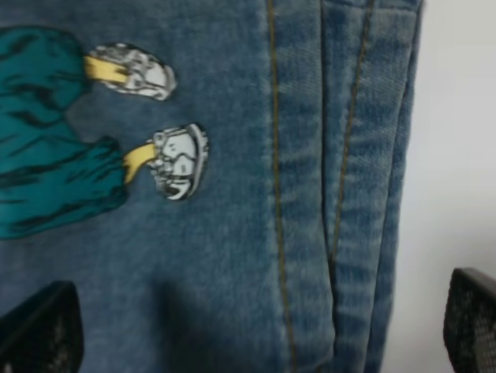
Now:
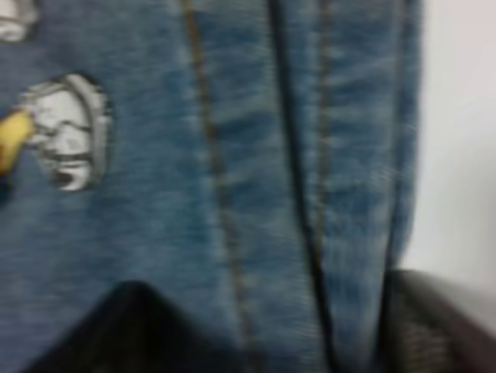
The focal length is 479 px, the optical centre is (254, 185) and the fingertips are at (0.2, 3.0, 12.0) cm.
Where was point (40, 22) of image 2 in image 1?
[177, 89]
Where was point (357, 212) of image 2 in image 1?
[362, 224]
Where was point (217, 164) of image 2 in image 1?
[278, 188]
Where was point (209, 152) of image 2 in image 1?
[274, 179]
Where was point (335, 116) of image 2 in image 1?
[354, 161]
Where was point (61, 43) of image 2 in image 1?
[188, 103]
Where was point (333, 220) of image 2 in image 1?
[346, 228]
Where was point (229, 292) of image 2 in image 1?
[275, 275]
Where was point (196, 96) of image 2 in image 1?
[272, 143]
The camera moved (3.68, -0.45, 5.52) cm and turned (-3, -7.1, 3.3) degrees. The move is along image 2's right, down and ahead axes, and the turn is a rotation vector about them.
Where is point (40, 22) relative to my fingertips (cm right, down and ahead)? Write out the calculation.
In image 1: (177, 89)
Lens distortion: small
Corrected for the turn = (177, 89) rotated by (3, 7.1, -3.3) degrees = (230, 67)
Shift in x = 230 − 40 = 190 px
Pixels from centre = 230 − 254 = -24 px
Depth = (focal length × move right − pixels from centre × move ahead) ÷ shift = (479 × 3.68 − (-24) × 5.52) ÷ 190 = (1762.72 − (-132.48)) ÷ 190 = 1895.2 ÷ 190 = 10.0 cm
Right of the camera = (x − centre x) × depth ÷ focal length = (40 − 254) × 10.0 ÷ 479 = -4.5 cm
Down from the camera = (y − centre y) × depth ÷ focal length = (22 − 185) × 10.0 ÷ 479 = -3.4 cm
Offset = (right, down, depth) − fingertips = (-4.5, -3.4, 10.0) − (0.2, 3.0, 12.0) = (-4.7, -6.4, -2.0) cm
Between the fingers? no
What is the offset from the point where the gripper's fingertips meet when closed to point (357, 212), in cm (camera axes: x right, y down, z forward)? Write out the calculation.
In image 1: (362, 224)
Lens distortion: small
Corrected for the turn = (362, 224) rotated by (3, 7.1, -3.3) degrees = (428, 192)
Shift in x = 428 − 357 = 71 px
Pixels from centre = 428 − 254 = 174 px
Depth = (focal length × move right − pixels from centre × move ahead) ÷ shift = (479 × 3.68 − 174 × 5.52) ÷ 71 = (1762.72 − 960.48) ÷ 71 = 802.24 ÷ 71 = 11.3 cm
Right of the camera = (x − centre x) × depth ÷ focal length = (357 − 254) × 11.3 ÷ 479 = 2.4 cm
Down from the camera = (y − centre y) × depth ÷ focal length = (212 − 185) × 11.3 ÷ 479 = 0.6 cm
Offset = (right, down, depth) − fingertips = (2.4, 0.6, 11.3) − (0.2, 3.0, 12.0) = (2.2, -2.4, -0.7) cm
Between the fingers? no
